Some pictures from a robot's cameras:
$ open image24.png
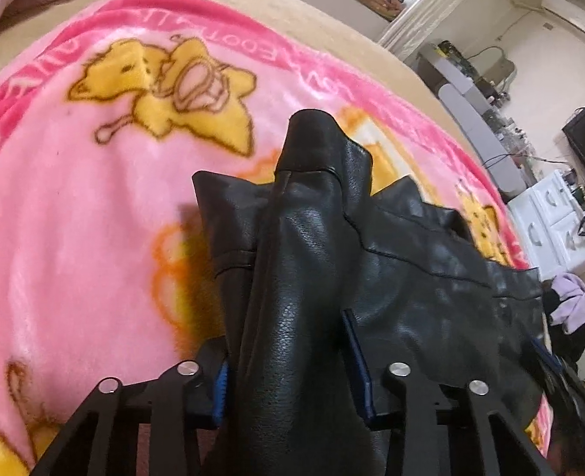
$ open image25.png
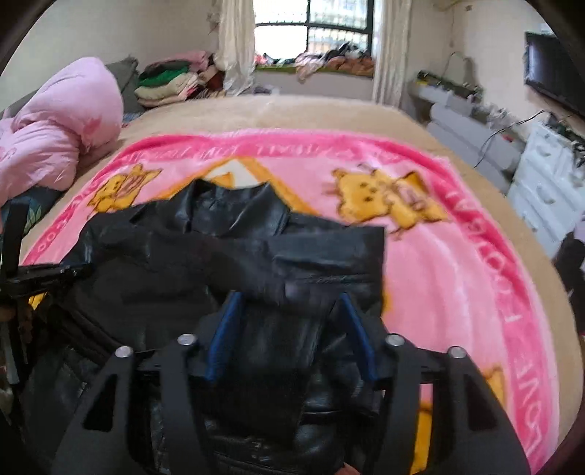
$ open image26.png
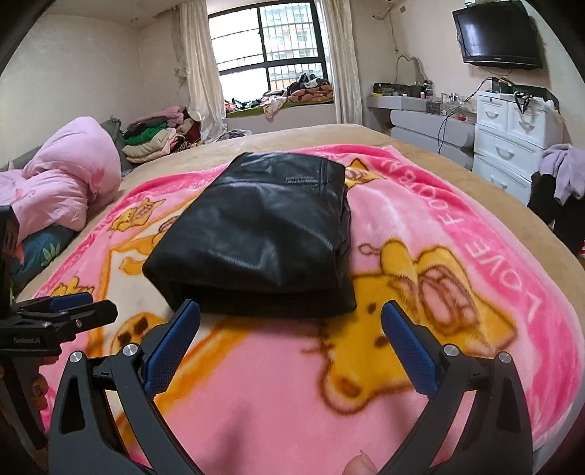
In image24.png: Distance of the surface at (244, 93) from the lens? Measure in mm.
256 millimeters
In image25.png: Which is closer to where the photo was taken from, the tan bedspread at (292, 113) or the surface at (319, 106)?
The tan bedspread at (292, 113)
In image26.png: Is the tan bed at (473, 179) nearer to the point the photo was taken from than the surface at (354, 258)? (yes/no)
No
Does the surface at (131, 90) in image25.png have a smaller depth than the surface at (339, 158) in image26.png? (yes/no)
No
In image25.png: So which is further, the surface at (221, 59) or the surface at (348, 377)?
The surface at (221, 59)
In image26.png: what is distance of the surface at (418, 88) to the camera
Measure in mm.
1619 millimeters
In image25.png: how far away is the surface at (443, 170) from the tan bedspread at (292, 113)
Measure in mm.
675 millimeters
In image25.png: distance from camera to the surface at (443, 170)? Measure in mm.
417 millimeters
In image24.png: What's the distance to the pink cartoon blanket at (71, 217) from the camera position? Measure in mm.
117 millimeters
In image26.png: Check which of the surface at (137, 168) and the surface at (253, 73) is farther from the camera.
The surface at (253, 73)
